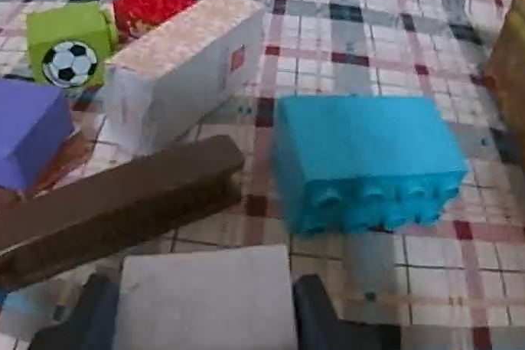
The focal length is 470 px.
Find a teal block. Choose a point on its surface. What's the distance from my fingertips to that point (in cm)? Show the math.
Where the fingertips would meet: at (202, 291), depth ≈ 13.1 cm
Teal block: at (359, 161), depth ≈ 14.5 cm
Ahead = object depth - fingertip depth = 14.5 - 13.1 = 1.4 cm
Right of the fingertips ≈ 5.0 cm
Down from the fingertips ≈ -3.7 cm
Total distance = √(ahead² + right² + down²) = √(1.4² + 5.0² + (-3.7)²) = 6.4 cm
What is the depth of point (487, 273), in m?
0.150
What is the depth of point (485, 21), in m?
0.280
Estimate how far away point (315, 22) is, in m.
0.265
